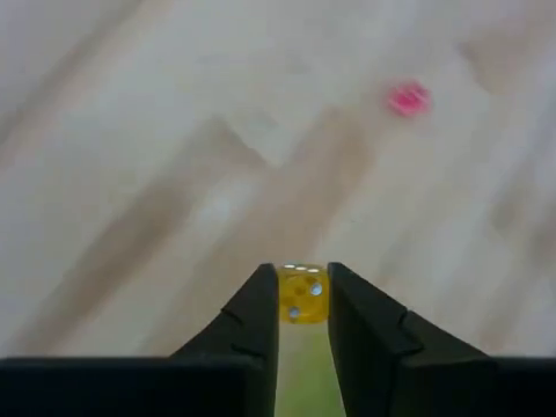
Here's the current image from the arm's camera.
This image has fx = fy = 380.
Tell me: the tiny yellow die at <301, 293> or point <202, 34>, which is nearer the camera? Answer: The tiny yellow die at <301, 293>.
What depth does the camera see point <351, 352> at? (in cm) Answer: ~8.0 centimetres.
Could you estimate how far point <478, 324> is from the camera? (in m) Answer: ~0.255 metres.
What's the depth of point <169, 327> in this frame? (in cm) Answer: ~17.4 centimetres.
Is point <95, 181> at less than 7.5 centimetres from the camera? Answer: No.
